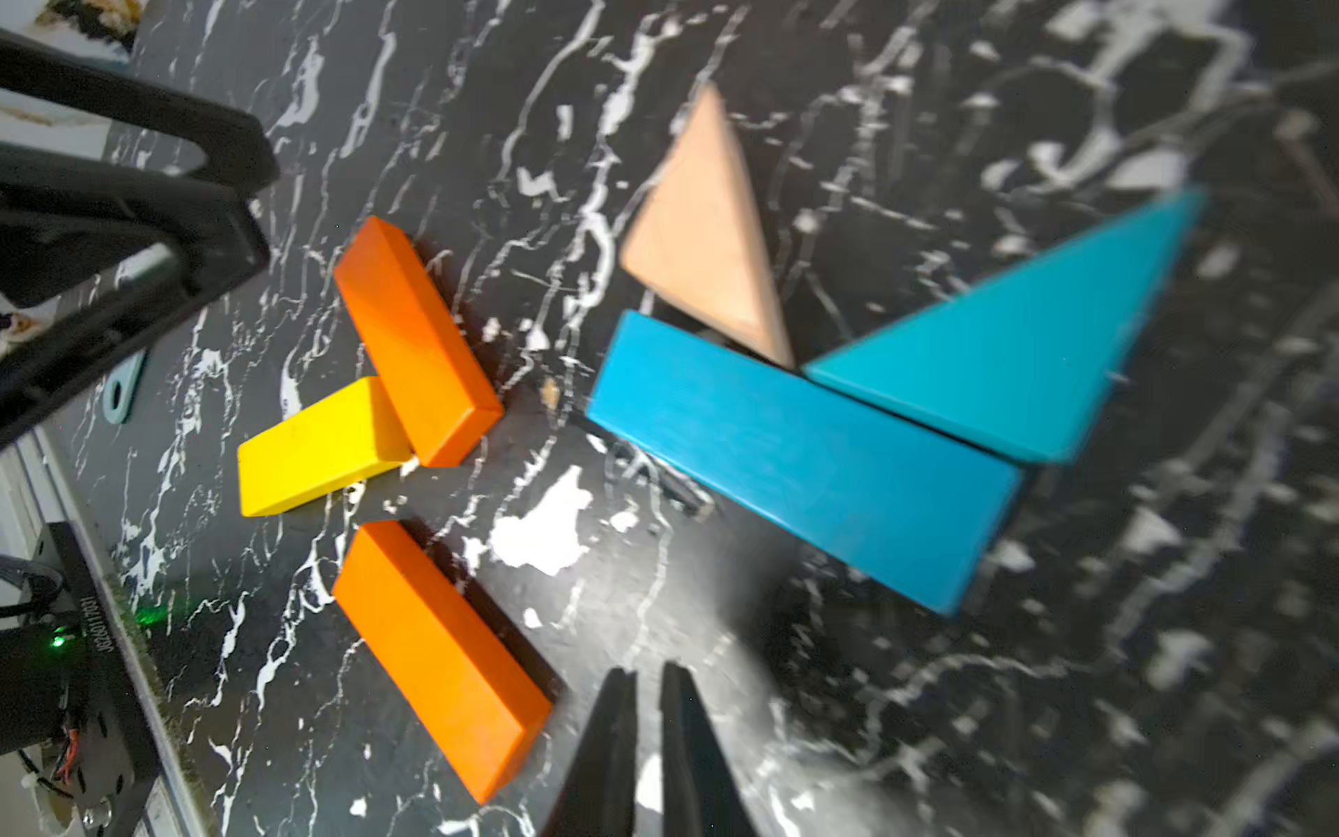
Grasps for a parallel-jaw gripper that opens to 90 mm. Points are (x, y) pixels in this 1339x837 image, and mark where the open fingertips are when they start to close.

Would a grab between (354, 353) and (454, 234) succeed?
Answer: Yes

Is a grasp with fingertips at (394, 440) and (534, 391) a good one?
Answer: No

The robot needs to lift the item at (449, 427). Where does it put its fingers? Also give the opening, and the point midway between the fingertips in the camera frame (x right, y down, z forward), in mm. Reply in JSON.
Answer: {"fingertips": [[356, 336], [469, 282]], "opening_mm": 62, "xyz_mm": [-90, -39, 176]}

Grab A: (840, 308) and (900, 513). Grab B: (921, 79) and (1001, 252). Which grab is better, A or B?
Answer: A

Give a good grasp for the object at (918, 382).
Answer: [[815, 472], [1141, 177]]

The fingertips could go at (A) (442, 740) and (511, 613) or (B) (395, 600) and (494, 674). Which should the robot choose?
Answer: A

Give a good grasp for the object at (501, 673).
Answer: [[424, 754], [499, 557]]

